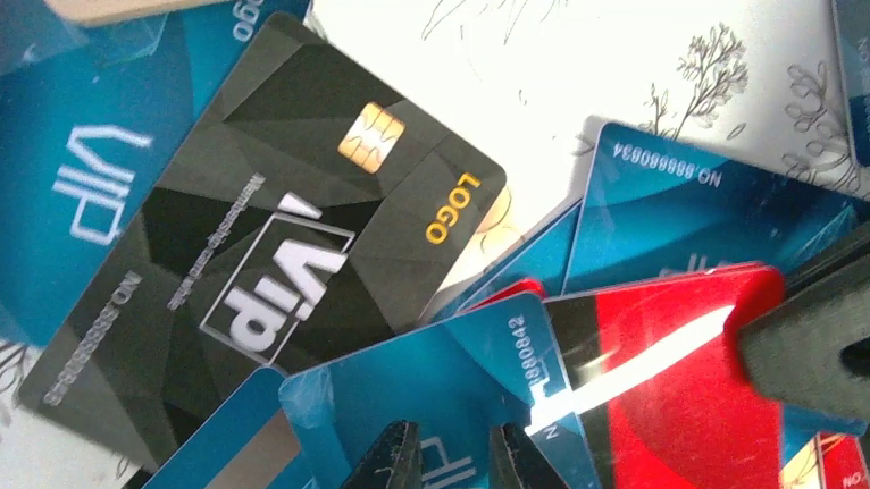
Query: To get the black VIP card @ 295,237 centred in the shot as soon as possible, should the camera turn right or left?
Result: left
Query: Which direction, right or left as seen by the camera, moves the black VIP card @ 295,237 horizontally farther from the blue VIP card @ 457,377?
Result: left
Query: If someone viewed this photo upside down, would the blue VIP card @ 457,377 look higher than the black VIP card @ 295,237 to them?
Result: yes
